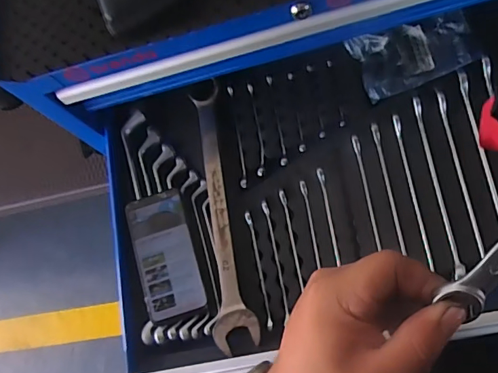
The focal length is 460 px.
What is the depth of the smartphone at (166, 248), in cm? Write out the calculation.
Edge pixels: (150, 196), (181, 316)
Actual size across the line of sight ~ 15.7 cm
Size in the image = sqrt((181 - 150)**2 + (316 - 196)**2) = 124 px
Depth = focal length * actual size / size in the image = 460 * 15.7 / 124 = 58.2 cm
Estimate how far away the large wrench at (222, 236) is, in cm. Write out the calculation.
Edge pixels: (212, 88), (257, 346)
Actual size across the line of sight ~ 32.8 cm
Size in the image = sqrt((257 - 212)**2 + (346 - 88)**2) = 262 px
Depth = focal length * actual size / size in the image = 460 * 32.8 / 262 = 57.6 cm
